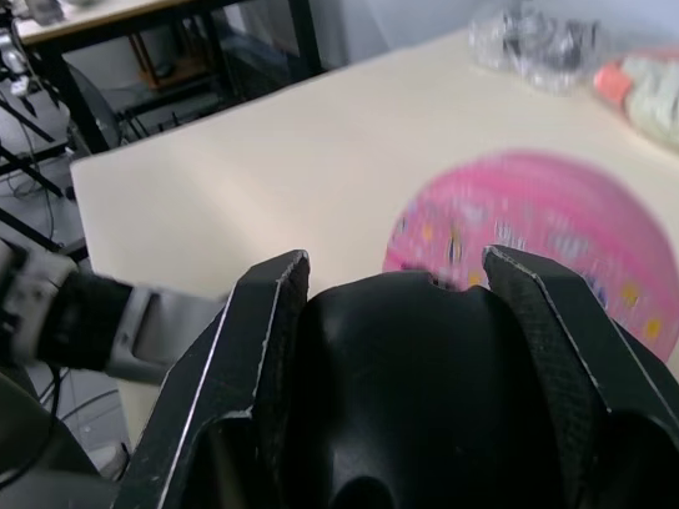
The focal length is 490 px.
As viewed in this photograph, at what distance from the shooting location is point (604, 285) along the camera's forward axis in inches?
9.29

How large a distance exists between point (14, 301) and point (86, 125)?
1345 mm

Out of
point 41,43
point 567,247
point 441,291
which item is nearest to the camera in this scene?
point 441,291

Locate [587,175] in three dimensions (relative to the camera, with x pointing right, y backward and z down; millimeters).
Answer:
(137, -264, -44)

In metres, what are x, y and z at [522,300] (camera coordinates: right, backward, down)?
(0.030, -0.080, 0.007)

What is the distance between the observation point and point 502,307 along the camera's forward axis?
0.276 ft

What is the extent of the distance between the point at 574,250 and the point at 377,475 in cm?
21.0

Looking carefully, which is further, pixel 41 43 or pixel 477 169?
pixel 41 43

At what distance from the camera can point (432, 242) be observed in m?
0.272

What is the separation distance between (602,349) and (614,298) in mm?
202

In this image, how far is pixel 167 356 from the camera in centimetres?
31.2

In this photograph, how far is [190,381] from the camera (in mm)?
64

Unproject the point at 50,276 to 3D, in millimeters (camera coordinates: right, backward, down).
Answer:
(-176, -298, 13)

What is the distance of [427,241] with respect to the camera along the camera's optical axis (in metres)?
0.275

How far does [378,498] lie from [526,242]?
0.673 ft

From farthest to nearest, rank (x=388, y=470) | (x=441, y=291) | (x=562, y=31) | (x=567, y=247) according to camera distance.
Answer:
(x=562, y=31) > (x=567, y=247) > (x=441, y=291) > (x=388, y=470)

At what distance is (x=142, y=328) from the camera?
0.310m

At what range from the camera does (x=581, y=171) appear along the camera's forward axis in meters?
0.265

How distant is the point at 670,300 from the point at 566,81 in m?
0.506

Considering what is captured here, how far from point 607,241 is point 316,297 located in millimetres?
204

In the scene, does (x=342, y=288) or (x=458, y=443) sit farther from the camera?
(x=342, y=288)

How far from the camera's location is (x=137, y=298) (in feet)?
1.031

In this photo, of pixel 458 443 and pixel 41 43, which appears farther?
pixel 41 43
